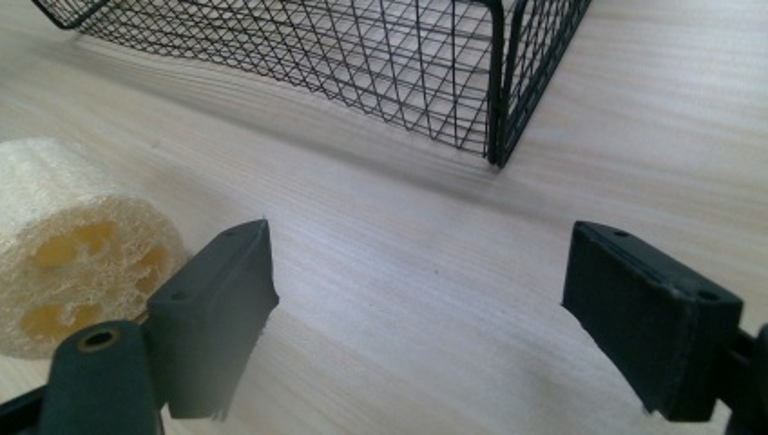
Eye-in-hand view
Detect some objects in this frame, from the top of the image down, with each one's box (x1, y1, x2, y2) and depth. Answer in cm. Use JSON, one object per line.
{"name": "black wire basket", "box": [33, 0, 590, 167], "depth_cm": 20.3}
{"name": "beige loofah sponge", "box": [0, 140, 187, 359], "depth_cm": 13.4}

